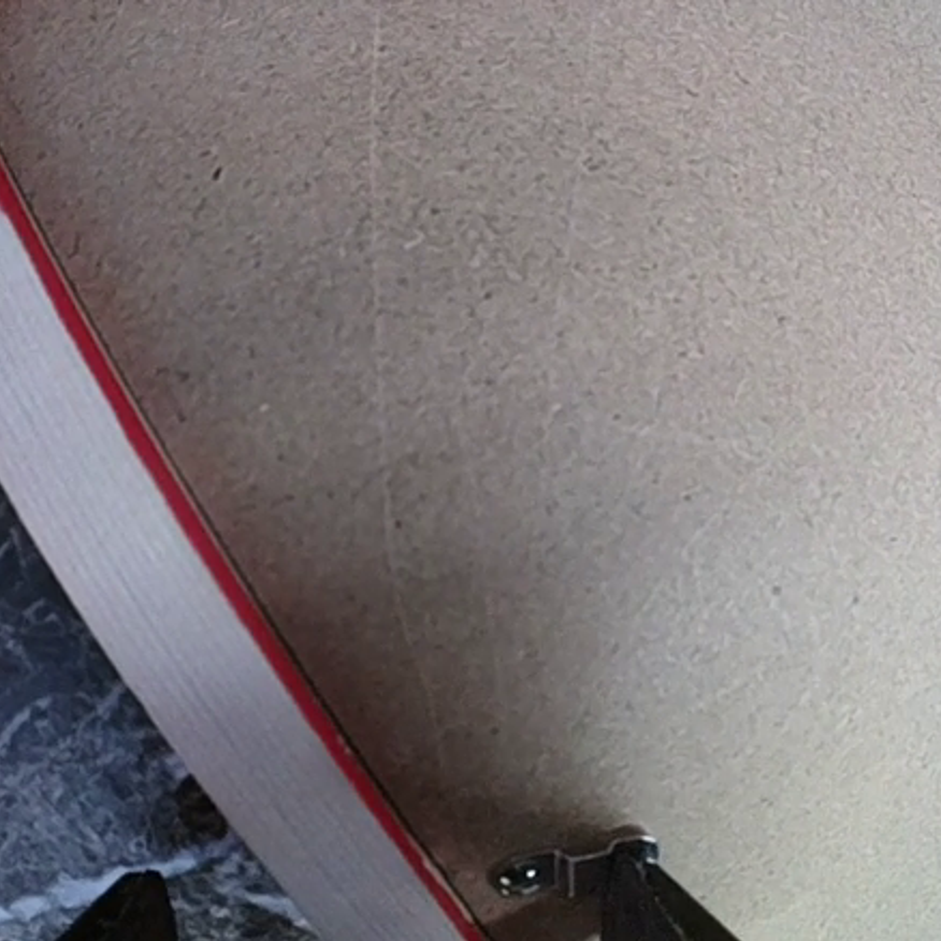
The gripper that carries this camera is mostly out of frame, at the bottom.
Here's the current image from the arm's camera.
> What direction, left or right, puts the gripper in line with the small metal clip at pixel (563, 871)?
Right.
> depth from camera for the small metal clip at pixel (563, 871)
9.5 centimeters.
